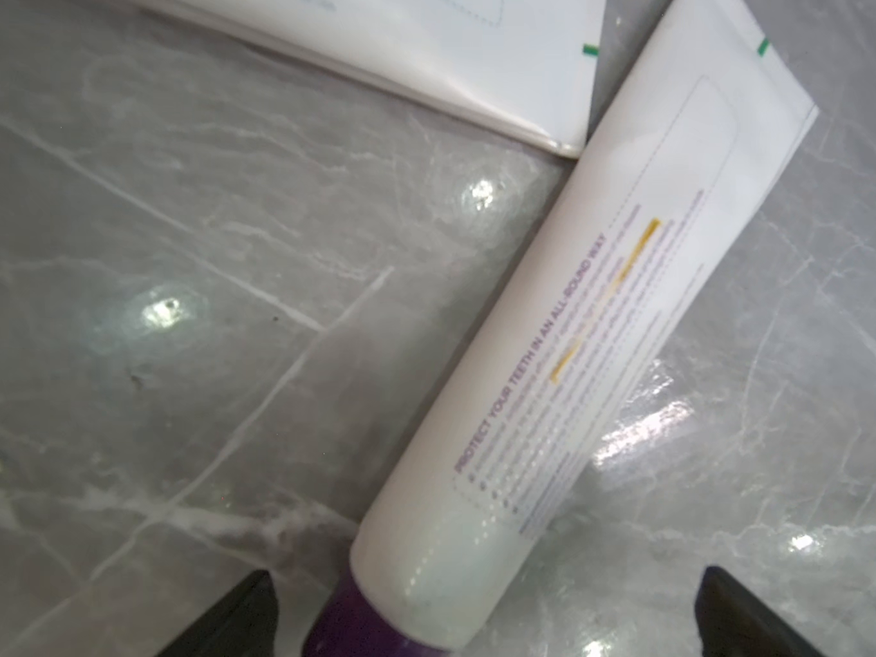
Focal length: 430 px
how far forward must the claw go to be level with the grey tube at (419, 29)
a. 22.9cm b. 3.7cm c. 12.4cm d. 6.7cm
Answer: b.
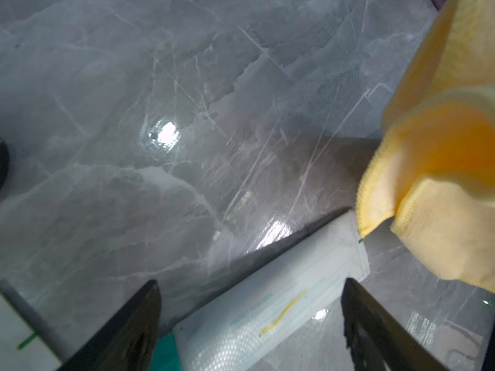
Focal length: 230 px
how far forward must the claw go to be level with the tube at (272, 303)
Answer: 1.8cm.
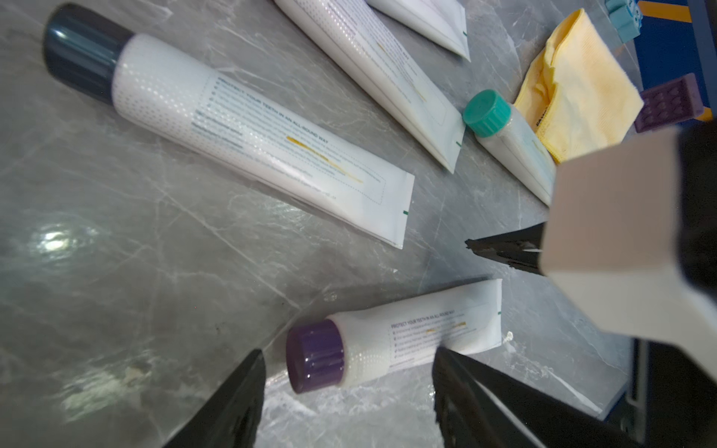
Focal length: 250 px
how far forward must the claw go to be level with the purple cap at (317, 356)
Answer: 1.3cm.
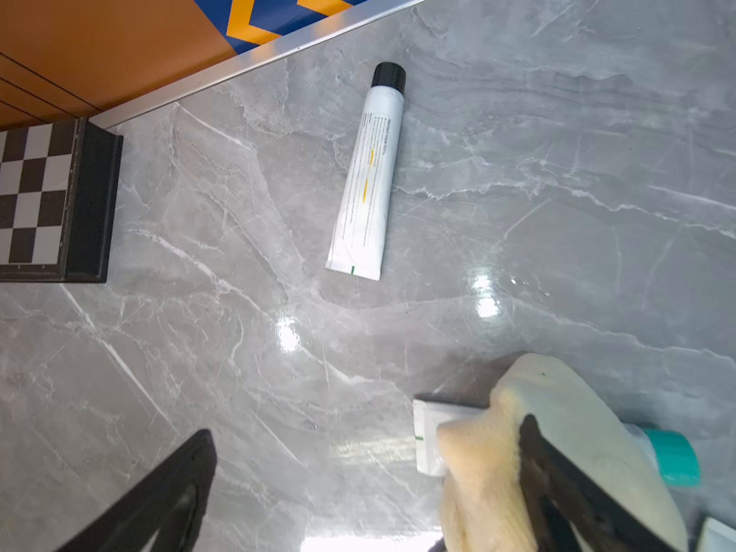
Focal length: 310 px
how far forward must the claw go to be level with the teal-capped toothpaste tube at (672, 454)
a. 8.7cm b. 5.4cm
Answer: b.
